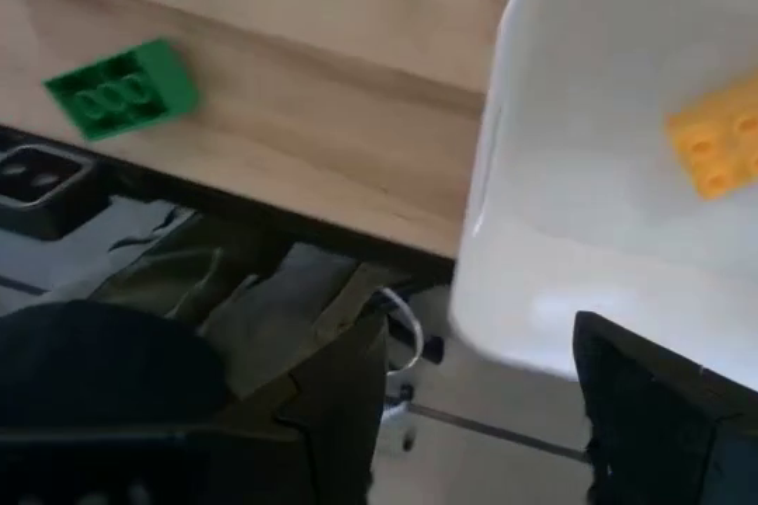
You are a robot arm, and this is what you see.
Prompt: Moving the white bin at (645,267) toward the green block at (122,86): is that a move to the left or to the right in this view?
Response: Left

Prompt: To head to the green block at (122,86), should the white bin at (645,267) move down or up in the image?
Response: Up

